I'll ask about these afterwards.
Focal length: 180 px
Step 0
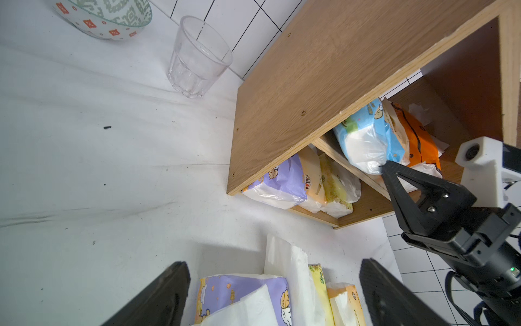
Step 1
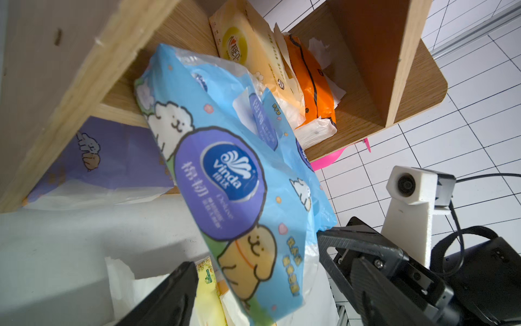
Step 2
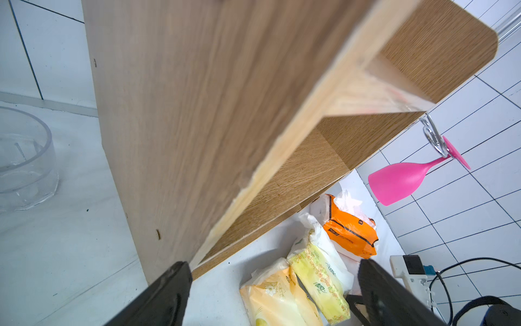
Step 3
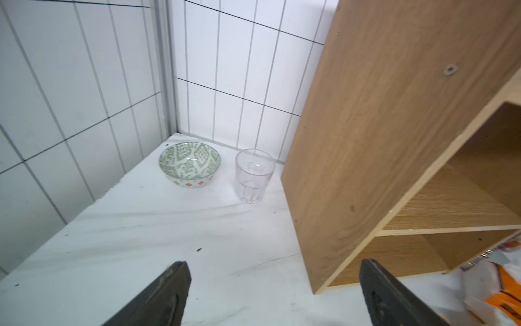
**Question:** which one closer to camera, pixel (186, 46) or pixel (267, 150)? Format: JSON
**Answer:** {"estimate": "pixel (186, 46)"}

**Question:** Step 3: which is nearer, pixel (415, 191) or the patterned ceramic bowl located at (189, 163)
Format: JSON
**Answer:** {"estimate": "pixel (415, 191)"}

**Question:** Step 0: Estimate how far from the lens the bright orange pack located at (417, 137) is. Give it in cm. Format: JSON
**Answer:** {"estimate_cm": 32.1}

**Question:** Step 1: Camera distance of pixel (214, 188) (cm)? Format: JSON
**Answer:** {"estimate_cm": 8.2}

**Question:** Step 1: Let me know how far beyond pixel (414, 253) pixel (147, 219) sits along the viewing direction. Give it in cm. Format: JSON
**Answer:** {"estimate_cm": 8.5}

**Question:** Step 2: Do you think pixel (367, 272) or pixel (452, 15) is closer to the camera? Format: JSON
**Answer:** {"estimate": "pixel (367, 272)"}

